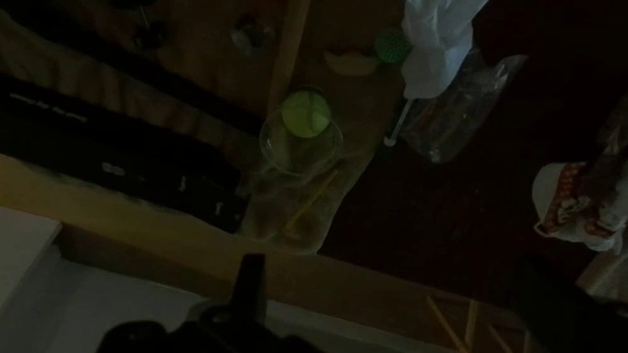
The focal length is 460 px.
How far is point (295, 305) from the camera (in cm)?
207.0
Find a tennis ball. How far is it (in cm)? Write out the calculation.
Position in the image: (306, 109)
Edges: (295, 92), (316, 135)
Apparent size = √((316 − 295)² + (135 − 92)²) = 48 px
Actual size ≈ 5.7 cm
Depth = focal length × actual size / apparent size = 460 × 5.7 / 48 = 54.6 cm
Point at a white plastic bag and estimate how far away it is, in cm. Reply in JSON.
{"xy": [445, 0], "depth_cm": 46.4}
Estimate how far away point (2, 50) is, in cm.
59.9
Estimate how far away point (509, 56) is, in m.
0.518
